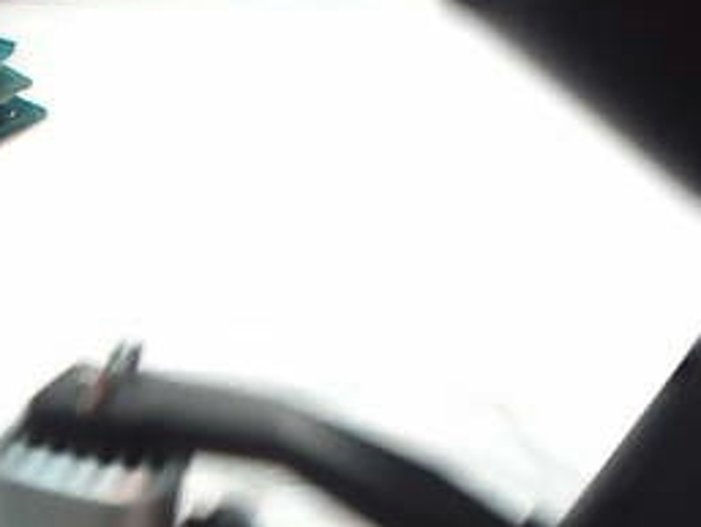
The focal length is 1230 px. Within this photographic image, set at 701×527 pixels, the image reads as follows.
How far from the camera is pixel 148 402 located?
0.14m

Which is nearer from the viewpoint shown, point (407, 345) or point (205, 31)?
point (407, 345)

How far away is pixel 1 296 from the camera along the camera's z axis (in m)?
0.42

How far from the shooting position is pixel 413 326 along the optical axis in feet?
1.38

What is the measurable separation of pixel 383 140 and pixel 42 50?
16.6 cm

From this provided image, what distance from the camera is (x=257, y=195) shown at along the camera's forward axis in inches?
18.78

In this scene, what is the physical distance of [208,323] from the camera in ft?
1.36

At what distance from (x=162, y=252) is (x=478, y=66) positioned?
0.18m

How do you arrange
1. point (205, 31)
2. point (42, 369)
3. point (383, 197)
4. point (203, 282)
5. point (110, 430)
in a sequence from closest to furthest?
point (110, 430)
point (42, 369)
point (203, 282)
point (383, 197)
point (205, 31)

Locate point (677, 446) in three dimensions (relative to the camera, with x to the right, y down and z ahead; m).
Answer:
(0.043, 0.024, 0.168)

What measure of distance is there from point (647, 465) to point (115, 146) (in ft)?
1.20

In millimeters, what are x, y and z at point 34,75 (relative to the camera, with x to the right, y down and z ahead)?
(-139, -83, 545)

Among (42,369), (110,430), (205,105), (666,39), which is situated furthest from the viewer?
(205,105)

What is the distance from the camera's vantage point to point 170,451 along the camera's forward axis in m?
0.14

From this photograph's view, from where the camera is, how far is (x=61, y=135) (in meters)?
0.51

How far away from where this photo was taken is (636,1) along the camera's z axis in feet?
0.37

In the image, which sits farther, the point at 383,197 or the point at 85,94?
the point at 85,94

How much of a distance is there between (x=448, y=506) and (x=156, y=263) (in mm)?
312

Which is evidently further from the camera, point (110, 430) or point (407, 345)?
point (407, 345)

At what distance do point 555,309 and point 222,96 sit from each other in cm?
18.3

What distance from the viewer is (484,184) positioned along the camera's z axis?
489 mm

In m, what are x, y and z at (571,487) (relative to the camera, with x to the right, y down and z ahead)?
(0.064, 0.065, 0.364)

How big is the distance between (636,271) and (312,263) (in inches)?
4.43
